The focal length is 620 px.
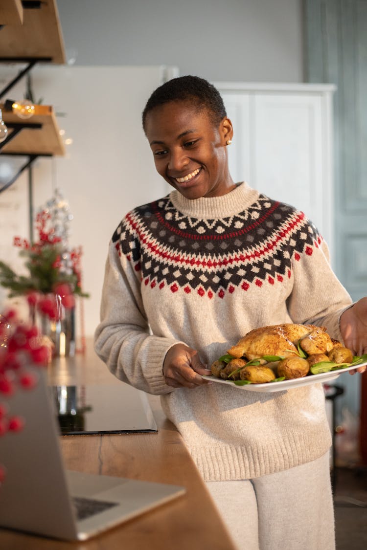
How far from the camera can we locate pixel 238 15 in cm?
367

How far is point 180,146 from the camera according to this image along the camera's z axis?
106 centimetres

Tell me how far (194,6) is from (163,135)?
9.63ft

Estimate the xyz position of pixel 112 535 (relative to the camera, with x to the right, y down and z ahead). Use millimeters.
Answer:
(-67, 245, 581)

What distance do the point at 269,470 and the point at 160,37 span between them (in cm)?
313

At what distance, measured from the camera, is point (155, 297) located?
1084 mm

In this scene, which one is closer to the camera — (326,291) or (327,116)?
(326,291)

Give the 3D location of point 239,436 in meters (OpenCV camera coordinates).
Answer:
(0.09, 0.27, 1.04)

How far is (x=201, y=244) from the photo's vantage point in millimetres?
1119

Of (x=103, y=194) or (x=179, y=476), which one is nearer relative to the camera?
(x=179, y=476)

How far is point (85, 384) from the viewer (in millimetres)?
1646

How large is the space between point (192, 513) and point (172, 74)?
249 cm

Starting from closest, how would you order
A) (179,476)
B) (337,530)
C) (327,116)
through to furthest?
(179,476) → (337,530) → (327,116)

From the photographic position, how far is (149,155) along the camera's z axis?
2781 mm

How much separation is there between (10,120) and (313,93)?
70.1 inches

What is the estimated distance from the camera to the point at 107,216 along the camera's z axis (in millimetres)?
2764

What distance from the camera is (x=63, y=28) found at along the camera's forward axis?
3.59m

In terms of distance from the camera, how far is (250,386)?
85 cm

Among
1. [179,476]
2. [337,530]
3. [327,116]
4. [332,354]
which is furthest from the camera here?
[327,116]

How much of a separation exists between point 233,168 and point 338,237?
0.90 metres

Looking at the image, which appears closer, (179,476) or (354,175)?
(179,476)

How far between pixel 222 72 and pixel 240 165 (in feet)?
2.66

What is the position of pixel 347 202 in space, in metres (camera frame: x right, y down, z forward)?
(0.98, -0.44, 3.68)
